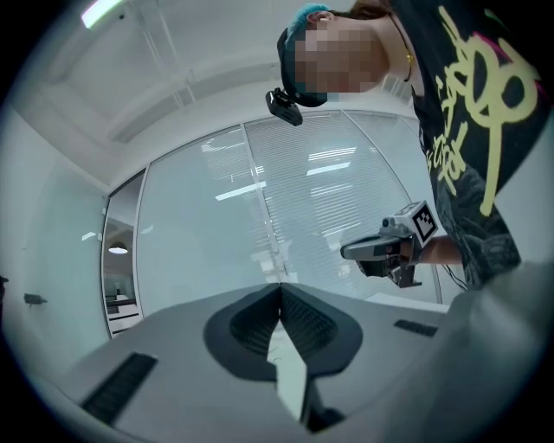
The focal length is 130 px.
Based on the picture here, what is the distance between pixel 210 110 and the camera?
108.1cm

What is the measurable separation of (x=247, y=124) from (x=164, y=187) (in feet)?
2.674

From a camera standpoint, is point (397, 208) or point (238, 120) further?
point (238, 120)

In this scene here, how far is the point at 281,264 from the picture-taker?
59.6 centimetres

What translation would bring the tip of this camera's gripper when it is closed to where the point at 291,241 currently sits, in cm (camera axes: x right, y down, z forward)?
(6.7, 5.0, 51.5)

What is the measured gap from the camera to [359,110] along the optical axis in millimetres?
948

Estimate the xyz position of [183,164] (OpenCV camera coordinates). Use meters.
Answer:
(-0.716, -0.433, 0.844)

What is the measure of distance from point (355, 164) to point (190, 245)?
1121 millimetres

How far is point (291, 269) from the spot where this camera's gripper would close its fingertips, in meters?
0.512

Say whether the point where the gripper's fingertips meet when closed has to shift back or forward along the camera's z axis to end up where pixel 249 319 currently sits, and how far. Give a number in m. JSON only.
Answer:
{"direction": "back", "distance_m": 0.040}

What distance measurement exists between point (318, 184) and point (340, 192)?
0.443ft

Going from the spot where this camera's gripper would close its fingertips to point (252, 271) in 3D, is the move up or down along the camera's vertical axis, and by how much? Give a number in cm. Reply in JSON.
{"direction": "down", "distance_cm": 19.1}

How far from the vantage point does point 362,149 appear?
77.5 cm

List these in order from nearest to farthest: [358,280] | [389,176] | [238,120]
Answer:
[358,280] < [389,176] < [238,120]

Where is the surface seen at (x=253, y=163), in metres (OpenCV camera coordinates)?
(-0.141, -0.363, 0.778)

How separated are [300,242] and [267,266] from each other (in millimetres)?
194

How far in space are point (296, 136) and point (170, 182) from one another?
3.223ft

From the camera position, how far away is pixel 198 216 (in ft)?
2.308

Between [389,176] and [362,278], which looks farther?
[389,176]

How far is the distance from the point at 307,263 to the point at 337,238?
19.3 cm

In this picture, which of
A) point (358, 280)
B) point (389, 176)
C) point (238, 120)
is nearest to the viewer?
point (358, 280)

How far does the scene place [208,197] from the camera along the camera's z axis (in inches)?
28.99

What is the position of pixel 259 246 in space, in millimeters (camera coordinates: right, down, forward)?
(-81, 126, 635)

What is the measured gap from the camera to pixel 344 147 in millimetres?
782

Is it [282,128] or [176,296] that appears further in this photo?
[282,128]

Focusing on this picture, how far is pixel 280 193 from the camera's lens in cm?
70.3

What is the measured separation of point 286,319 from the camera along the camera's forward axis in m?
0.091
